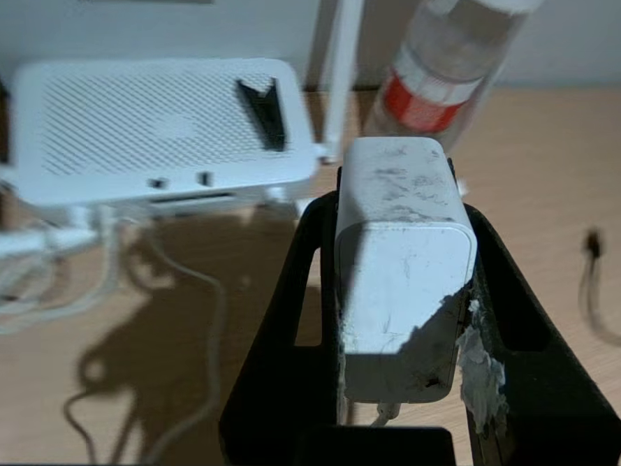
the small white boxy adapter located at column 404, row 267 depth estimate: 9 cm
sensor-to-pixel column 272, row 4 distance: 33 cm
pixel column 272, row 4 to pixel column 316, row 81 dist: 9 cm
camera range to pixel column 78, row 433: 27 cm
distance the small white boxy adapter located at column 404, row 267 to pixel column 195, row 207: 26 cm
